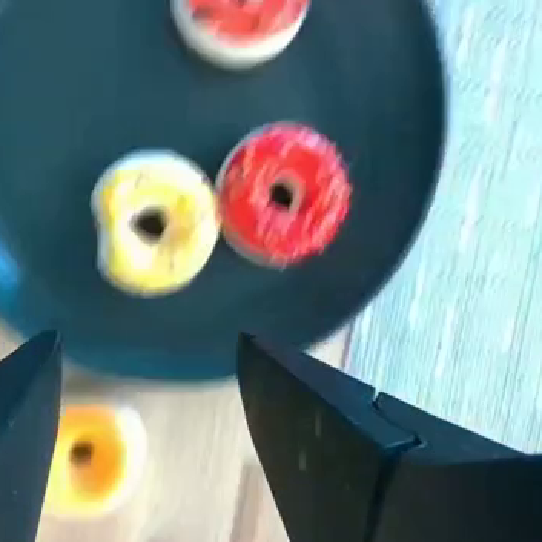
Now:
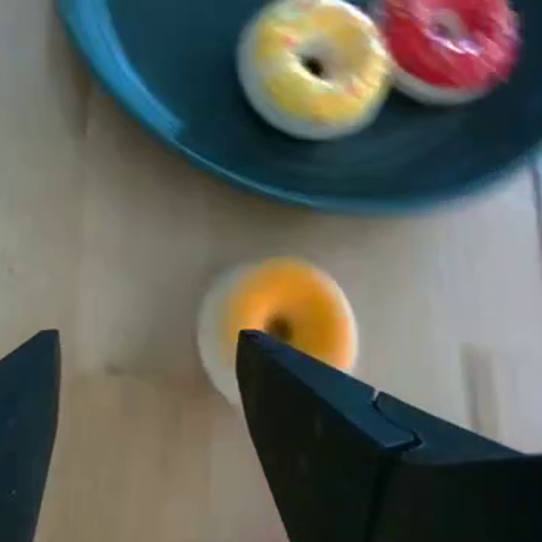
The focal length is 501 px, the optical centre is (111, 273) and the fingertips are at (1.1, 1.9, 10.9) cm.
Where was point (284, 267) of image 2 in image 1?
[90, 407]
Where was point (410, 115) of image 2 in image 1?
[232, 275]
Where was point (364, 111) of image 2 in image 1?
[186, 274]
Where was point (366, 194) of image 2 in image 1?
[172, 353]
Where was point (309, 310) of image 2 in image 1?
[103, 440]
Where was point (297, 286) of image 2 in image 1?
[97, 422]
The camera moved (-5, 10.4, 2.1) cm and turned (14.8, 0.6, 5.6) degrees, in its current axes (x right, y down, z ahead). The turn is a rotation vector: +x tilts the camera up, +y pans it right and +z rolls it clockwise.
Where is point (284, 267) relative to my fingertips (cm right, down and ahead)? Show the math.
In image 1: (90, 407)
Lens distortion: small
Corrected for the turn = (90, 407) rotated by (-14.8, -0.6, -5.6) degrees = (104, 561)
Parallax in y = 561 - 267 = 294 px
Pixels from centre = 561 - 273 = 288 px
Depth = (focal length * move down - pixels from centre * move ahead) / parallax = (501 * 10.4 - 288 * 2.1) / 294 = (5210.4 - 604.8) / 294 = 4605.6 / 294 = 15.7 cm
Right of the camera = (x - centre x) * depth / focal length = (284 - 111) * 15.7 / 501 = 5.4 cm
Down from the camera = (y - centre y) * depth / focal length = (267 - 273) * 15.7 / 501 = -0.2 cm
Offset = (right, down, depth) - fingertips = (5.4, -0.2, 15.7) - (1.1, 1.9, 10.9) = (4.3, -2.1, 4.8) cm
Would closing now pinch that exact spot? no
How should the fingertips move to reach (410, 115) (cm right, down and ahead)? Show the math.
In image 1: (232, 275)
Lens distortion: small
Corrected for the turn = (232, 275) rotated by (-14.8, -0.6, -5.6) degrees = (236, 395)
Parallax in y = 395 - 115 = 280 px
Pixels from centre = 395 - 273 = 122 px
Depth = (focal length * move down - pixels from centre * move ahead) / parallax = (501 * 10.4 - 122 * 2.1) / 280 = (5210.4 - 256.2) / 280 = 4954.2 / 280 = 17.7 cm
Right of the camera ≈ 10.7 cm
Down from the camera ≈ -5.7 cm
Offset = (right, down, depth) - fingertips = (10.7, -5.7, 17.7) - (1.1, 1.9, 10.9) = (9.6, -7.6, 6.8) cm
Would closing now pinch that exact spot? no
